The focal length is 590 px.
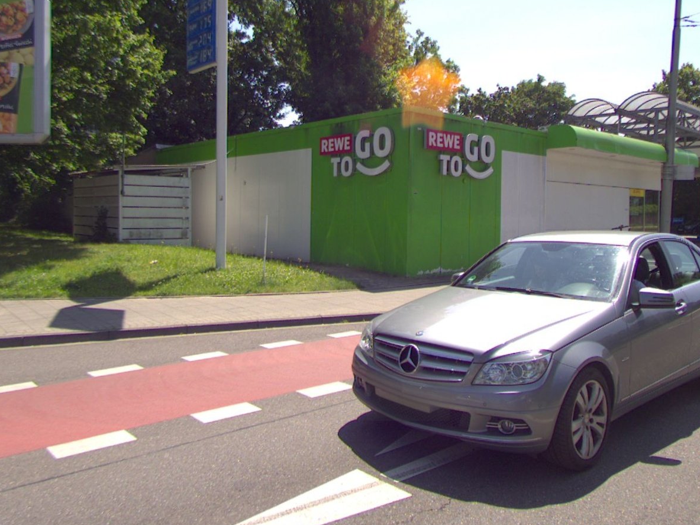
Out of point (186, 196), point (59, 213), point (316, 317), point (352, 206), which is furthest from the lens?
point (59, 213)

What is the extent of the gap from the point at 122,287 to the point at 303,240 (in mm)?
6287

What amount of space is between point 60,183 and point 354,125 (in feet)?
46.1

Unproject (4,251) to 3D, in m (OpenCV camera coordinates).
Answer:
(-8.07, -0.24, 13.61)

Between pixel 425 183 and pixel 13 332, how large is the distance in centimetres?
894

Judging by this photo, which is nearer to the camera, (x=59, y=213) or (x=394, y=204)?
(x=394, y=204)

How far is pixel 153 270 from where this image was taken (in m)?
11.8

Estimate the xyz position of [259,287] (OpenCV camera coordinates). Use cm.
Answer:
(-169, 44, 1100)

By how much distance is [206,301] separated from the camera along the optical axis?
9892mm

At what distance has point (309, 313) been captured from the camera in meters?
8.89

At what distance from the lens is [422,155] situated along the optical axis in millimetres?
13396

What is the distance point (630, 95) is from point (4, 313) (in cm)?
2315

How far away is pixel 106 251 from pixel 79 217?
659 centimetres

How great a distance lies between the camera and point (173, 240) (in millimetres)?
17318

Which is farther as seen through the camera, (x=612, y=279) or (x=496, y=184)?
(x=496, y=184)

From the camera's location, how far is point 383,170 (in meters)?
13.6

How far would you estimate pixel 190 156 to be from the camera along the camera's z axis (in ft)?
69.4

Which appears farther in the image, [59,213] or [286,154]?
[59,213]

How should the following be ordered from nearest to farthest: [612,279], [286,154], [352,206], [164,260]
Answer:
1. [612,279]
2. [164,260]
3. [352,206]
4. [286,154]

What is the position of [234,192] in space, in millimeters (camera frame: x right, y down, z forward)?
(-3740, -2181, 18880)

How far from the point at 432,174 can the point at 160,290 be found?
6693 mm

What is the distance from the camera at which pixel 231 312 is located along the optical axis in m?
8.89

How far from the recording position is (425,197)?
44.5ft
